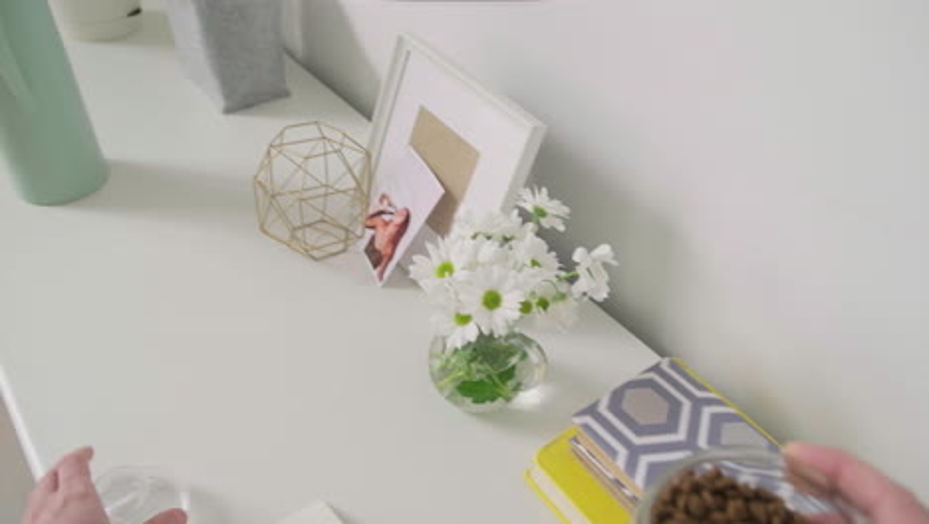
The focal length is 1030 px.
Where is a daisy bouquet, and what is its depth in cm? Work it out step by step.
Pixel: (503, 294)
Endpoints: (443, 392), (558, 201)
Span in the image = √((558 − 443)² + (392 − 201)²) = 223 px
True span ≈ 17.6 cm
Depth = focal length × true span / span in the image = 1030 × 17.6 / 223 = 81.3 cm
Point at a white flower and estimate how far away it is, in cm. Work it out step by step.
Pixel: (493, 298)
Endpoints: (483, 268), (505, 334)
Span in the image = √((505 − 483)² + (334 − 268)²) = 70 px
True span ≈ 5.3 cm
Depth = focal length × true span / span in the image = 1030 × 5.3 / 70 = 78.0 cm
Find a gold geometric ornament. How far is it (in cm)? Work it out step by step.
Pixel: (312, 189)
Endpoints: (312, 259), (314, 122)
Span in the image = √((314 − 312)² + (259 − 122)²) = 137 px
True span ≈ 14.6 cm
Depth = focal length × true span / span in the image = 1030 × 14.6 / 137 = 109.8 cm
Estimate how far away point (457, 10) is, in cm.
101.8
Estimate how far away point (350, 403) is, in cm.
88.2
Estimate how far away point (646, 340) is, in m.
0.984
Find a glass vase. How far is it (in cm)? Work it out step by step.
Pixel: (487, 370)
Endpoints: (431, 376), (546, 362)
Span in the image = √((546 − 431)² + (376 − 362)²) = 116 px
True span ≈ 9.8 cm
Depth = focal length × true span / span in the image = 1030 × 9.8 / 116 = 87.0 cm
